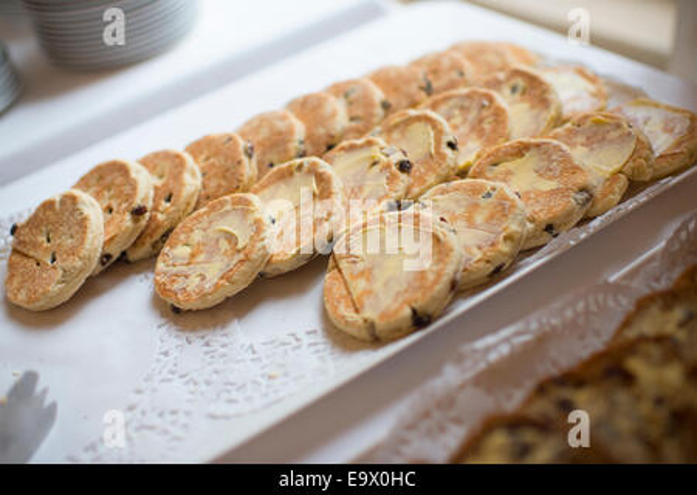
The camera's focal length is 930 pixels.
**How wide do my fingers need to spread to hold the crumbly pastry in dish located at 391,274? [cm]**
7.2

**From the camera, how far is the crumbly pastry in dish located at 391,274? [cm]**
44.6

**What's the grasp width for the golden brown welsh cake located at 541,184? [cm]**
5.8

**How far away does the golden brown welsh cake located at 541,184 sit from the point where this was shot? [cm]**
47.8

